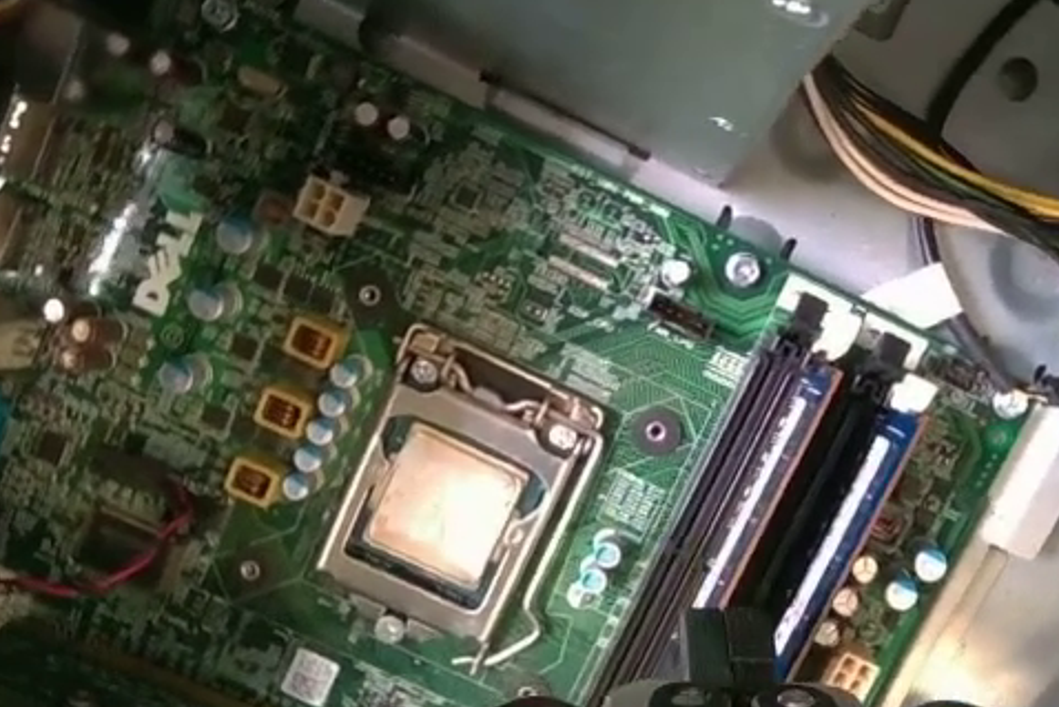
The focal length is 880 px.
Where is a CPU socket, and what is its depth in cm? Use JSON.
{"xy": [450, 508], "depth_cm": 20.9}
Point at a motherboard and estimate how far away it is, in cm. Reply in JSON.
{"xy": [209, 309], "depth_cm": 19.7}
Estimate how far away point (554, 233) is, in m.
0.205
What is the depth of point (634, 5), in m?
0.099
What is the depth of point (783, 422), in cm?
19.7
